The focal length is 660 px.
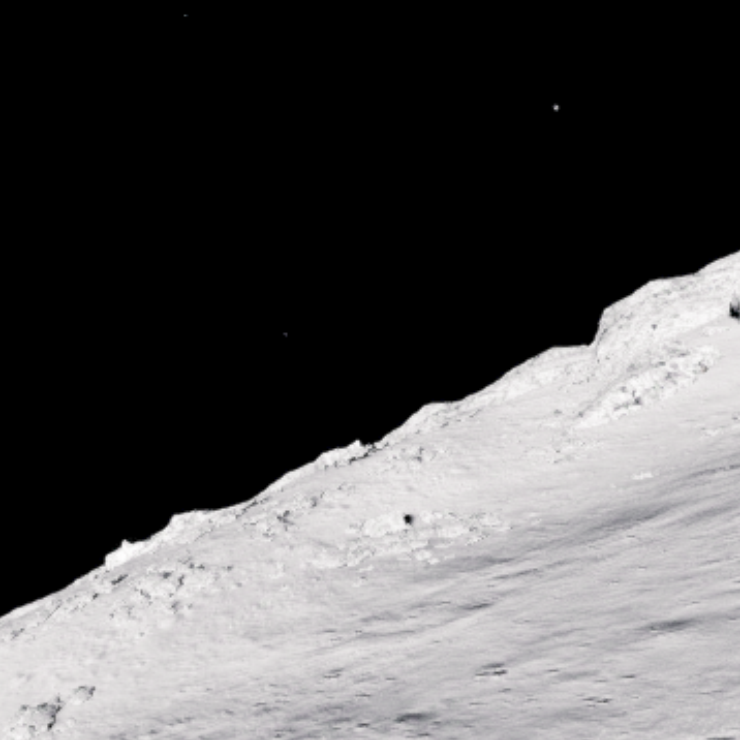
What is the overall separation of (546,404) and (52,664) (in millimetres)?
42517

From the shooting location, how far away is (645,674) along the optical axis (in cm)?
1425

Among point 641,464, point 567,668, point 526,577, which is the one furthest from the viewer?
point 641,464

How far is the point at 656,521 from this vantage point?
1073 inches

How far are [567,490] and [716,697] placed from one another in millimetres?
26571

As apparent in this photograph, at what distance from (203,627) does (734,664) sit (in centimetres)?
2473

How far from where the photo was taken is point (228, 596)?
34.2m

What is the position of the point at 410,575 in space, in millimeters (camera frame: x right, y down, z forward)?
(1877, 10117, 31350)

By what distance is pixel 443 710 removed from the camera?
50.4 ft

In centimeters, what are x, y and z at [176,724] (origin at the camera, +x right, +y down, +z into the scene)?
(-701, 1305, 2164)

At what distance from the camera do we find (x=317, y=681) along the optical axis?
21007 millimetres

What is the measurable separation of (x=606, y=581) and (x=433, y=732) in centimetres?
935

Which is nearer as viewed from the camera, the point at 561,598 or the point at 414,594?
the point at 561,598

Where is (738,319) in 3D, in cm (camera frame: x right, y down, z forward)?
(2884, -301, 6016)

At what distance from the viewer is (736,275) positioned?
6906 cm

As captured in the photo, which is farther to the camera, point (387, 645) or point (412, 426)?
point (412, 426)

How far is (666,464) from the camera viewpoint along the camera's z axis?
38.5m

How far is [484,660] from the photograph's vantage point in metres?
17.8

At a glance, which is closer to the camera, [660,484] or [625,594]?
[625,594]

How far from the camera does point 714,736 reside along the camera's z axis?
1132cm

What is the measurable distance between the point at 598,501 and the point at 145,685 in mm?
24065

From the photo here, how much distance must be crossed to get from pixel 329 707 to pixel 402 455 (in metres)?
35.1

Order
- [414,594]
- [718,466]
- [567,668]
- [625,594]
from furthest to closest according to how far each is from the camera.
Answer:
[718,466]
[414,594]
[625,594]
[567,668]
